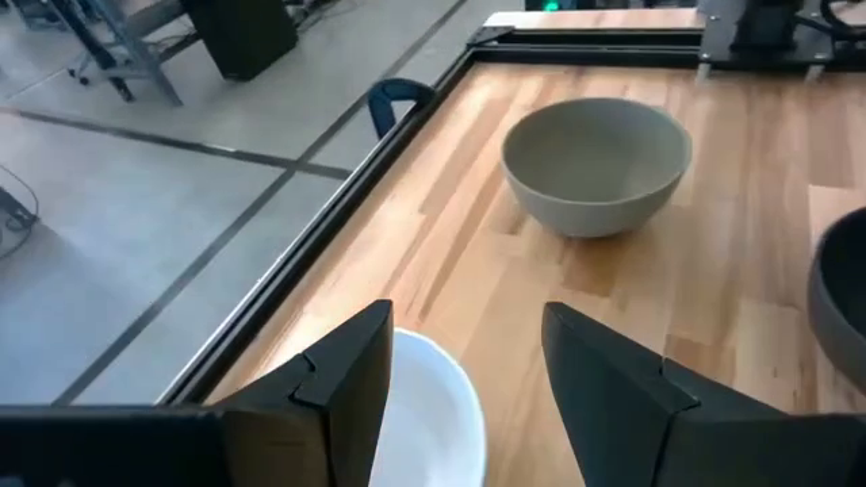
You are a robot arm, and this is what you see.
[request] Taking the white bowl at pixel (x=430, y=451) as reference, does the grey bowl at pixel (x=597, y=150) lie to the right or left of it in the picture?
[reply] right
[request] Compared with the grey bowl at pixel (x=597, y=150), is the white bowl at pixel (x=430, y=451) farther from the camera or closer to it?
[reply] closer
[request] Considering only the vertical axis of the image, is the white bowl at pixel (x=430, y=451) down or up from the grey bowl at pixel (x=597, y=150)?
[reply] down
